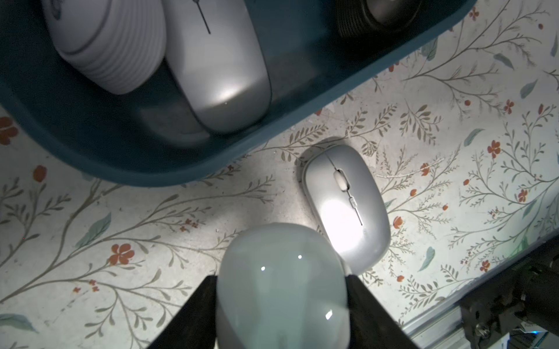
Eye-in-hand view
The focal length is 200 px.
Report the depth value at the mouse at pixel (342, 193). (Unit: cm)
14.9
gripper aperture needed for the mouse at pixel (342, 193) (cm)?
5.6
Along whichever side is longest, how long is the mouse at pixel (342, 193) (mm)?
104
